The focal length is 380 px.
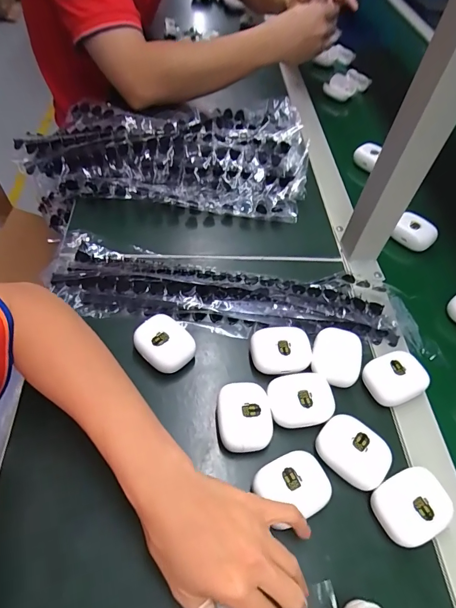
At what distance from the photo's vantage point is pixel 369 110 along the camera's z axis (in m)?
0.822

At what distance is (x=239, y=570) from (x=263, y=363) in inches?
6.89

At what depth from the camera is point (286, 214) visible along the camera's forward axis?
1.696ft

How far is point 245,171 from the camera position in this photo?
1.731 feet

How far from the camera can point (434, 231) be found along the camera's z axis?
1.671 feet

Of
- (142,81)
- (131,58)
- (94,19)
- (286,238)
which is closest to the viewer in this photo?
(286,238)

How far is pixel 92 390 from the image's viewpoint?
0.281 meters

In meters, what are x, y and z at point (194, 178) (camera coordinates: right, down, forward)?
(-0.047, -0.178, 0.539)

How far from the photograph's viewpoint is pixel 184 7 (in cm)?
95.9

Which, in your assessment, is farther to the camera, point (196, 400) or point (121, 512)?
point (196, 400)

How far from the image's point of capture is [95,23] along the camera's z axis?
633 mm

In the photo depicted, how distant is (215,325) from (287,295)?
0.277 feet

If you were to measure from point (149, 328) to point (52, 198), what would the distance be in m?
0.292

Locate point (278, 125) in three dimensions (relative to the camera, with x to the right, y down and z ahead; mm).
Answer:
(74, -263, 558)

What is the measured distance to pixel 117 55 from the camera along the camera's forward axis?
0.683 m

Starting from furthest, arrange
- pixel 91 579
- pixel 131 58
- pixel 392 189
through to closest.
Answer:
pixel 131 58
pixel 392 189
pixel 91 579

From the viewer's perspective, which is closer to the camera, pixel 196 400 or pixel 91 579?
pixel 91 579

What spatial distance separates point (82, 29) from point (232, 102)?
0.942 ft

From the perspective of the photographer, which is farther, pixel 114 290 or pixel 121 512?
pixel 114 290

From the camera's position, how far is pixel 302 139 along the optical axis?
54.6 centimetres

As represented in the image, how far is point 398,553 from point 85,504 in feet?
0.817

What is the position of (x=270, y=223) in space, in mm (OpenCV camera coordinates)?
(58, -110, 517)

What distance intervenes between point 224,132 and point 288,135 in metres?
0.092
